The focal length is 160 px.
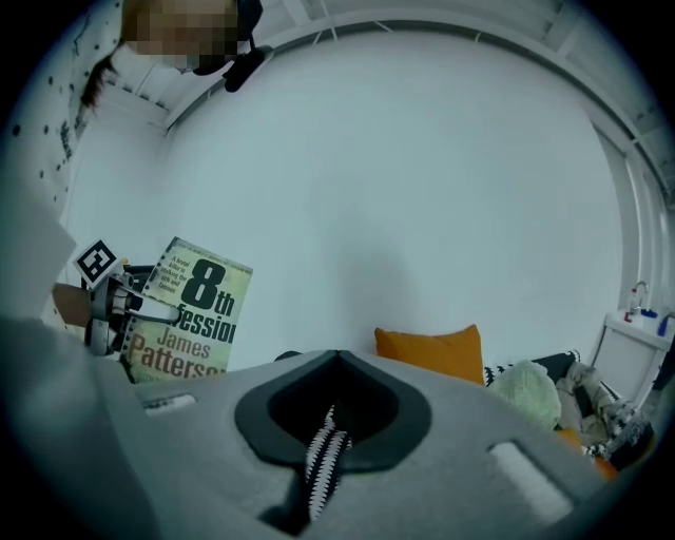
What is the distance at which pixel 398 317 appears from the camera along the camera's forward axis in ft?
1.636

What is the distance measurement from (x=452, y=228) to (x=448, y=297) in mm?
220

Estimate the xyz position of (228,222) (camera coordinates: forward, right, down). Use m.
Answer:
(0.660, -0.551, -0.236)

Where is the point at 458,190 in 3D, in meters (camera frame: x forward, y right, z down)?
(0.417, 0.375, -0.260)

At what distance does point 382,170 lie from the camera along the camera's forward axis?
47.7 cm

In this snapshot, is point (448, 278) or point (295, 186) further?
point (295, 186)

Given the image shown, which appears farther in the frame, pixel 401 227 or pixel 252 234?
pixel 252 234

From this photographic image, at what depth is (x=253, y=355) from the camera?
0.672m

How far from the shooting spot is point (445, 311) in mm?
453

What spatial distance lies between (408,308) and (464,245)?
10.64 inches

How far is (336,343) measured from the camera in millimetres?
563

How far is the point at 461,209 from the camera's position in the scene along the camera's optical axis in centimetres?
42.0

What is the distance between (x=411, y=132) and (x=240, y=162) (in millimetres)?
778

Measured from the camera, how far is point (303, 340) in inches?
23.55

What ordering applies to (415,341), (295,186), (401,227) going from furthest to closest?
(295,186), (401,227), (415,341)

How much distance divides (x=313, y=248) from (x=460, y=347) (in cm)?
56.2

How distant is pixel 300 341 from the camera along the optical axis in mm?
602

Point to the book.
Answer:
(189, 311)
